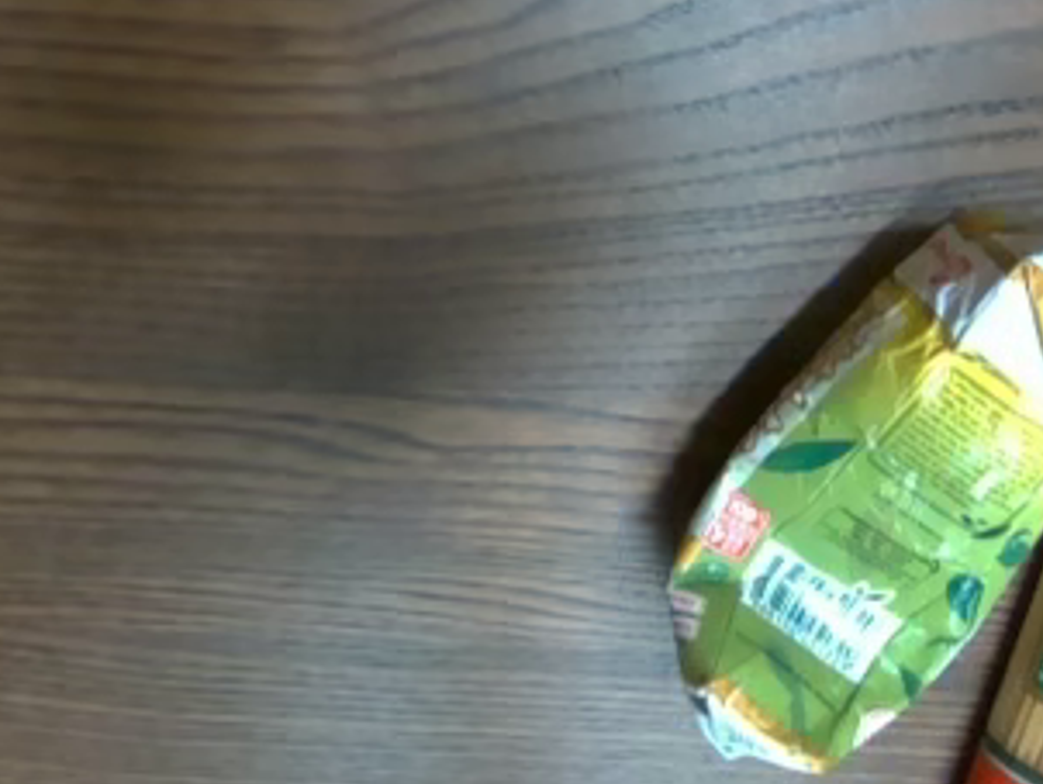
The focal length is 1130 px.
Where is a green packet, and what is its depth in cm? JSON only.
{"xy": [889, 495], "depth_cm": 24.7}
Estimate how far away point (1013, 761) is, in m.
0.304
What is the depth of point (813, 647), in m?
0.261
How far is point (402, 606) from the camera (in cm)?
30.6
